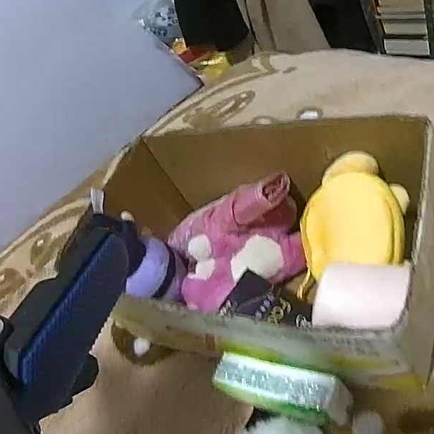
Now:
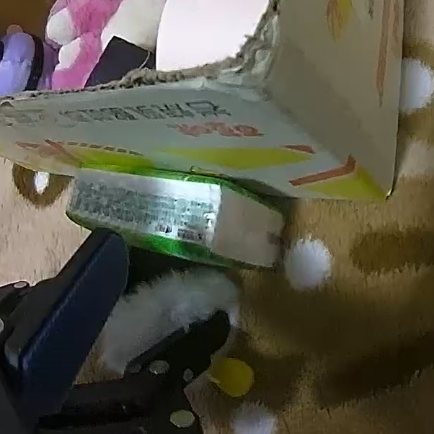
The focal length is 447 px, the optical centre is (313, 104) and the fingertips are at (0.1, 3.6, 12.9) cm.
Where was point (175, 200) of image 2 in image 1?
[302, 382]
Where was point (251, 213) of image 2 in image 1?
[342, 394]
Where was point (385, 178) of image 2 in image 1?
[423, 379]
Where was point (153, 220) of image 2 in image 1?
[286, 392]
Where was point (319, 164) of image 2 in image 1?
[394, 370]
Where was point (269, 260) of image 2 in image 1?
[343, 422]
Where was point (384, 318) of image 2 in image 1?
out of view
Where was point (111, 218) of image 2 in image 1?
[251, 387]
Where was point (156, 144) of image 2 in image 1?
[305, 352]
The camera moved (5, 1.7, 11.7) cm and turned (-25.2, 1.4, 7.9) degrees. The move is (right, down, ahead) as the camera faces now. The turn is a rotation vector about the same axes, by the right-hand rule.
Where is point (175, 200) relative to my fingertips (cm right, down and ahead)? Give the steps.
Match in image 1: (302, 382)
Lens distortion: too large to triangulate
Depth by eye ≈ 14.3 cm
Right of the camera ≈ -4.7 cm
Down from the camera ≈ 3.2 cm
Offset = (right, down, depth) − fingertips = (-4.7, 3.2, 14.3) − (0.1, 3.6, 12.9) = (-4.8, -0.4, 1.4) cm
Would closing now pinch that exact spot? maybe
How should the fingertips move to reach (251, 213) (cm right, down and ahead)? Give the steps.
Match in image 1: (342, 394)
Lens distortion: too large to triangulate
Depth by eye ≈ 15.7 cm
Right of the camera ≈ -2.2 cm
Down from the camera ≈ 4.0 cm
Offset = (right, down, depth) − fingertips = (-2.2, 4.0, 15.7) − (0.1, 3.6, 12.9) = (-2.3, 0.4, 2.8) cm
Would closing now pinch that exact spot? no
